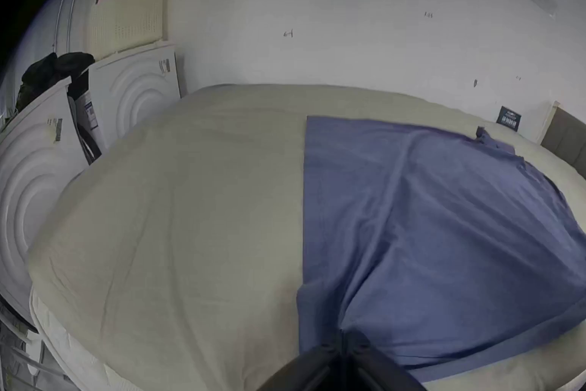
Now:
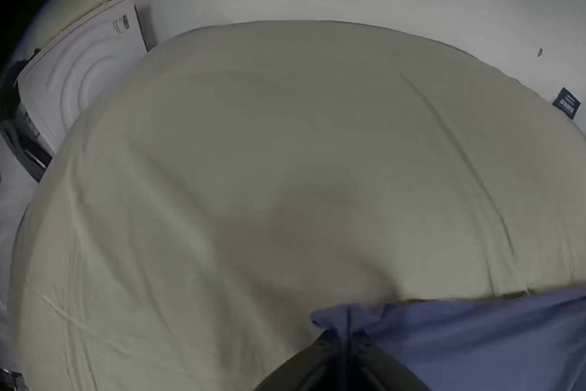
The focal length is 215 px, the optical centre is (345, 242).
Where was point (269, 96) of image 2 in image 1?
[292, 118]
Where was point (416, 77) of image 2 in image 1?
[367, 111]
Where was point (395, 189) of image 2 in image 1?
[347, 140]
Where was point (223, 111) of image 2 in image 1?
[270, 122]
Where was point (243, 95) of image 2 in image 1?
[278, 117]
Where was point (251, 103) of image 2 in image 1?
[284, 120]
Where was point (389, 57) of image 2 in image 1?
[352, 104]
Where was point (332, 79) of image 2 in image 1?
[321, 113]
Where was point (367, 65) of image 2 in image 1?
[339, 108]
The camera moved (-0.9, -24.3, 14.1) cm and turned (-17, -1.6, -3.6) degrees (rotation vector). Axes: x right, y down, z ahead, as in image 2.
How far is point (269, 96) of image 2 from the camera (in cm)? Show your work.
Same point in image 1: (292, 118)
Lens distortion: too large to triangulate
Depth by eye ≈ 18.2 cm
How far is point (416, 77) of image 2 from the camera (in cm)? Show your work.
Same point in image 1: (367, 111)
Lens distortion: too large to triangulate
Depth by eye ≈ 24.9 cm
